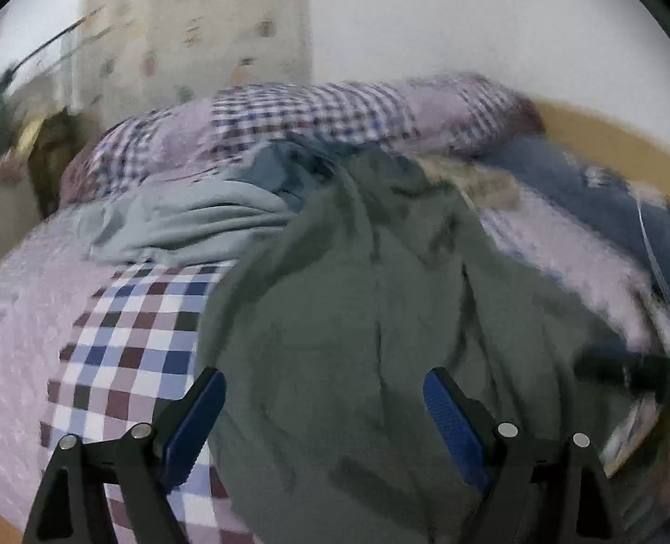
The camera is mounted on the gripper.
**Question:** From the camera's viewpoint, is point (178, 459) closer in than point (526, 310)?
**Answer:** Yep

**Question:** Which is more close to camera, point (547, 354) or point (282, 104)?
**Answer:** Point (547, 354)

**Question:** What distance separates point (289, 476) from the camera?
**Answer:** 5.3 inches

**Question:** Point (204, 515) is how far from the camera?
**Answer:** 5.0 inches

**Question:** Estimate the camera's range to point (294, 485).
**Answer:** 5.2 inches

